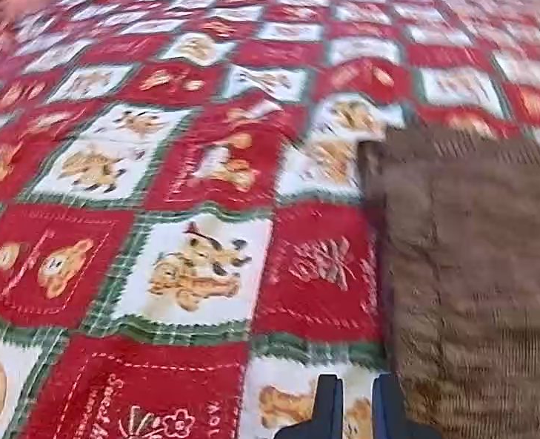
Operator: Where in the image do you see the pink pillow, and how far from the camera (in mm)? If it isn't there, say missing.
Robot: missing
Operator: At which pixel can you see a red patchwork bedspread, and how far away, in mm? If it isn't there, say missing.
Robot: (88, 242), 246 millimetres
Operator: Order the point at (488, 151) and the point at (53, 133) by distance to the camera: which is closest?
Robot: the point at (488, 151)
